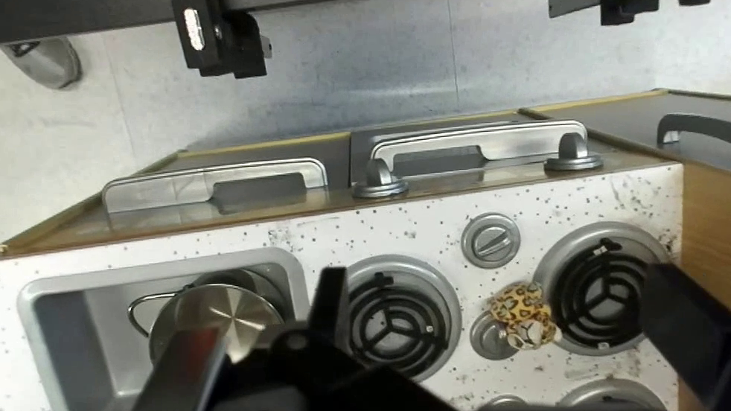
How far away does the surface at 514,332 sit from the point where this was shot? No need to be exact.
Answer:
Approx. 50 centimetres.
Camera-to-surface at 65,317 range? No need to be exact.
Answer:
Approx. 54 centimetres.
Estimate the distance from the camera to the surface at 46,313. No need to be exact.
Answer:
Approx. 52 centimetres.
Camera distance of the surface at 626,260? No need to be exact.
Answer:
Approx. 49 centimetres.
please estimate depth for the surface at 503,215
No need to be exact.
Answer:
Approx. 50 centimetres.
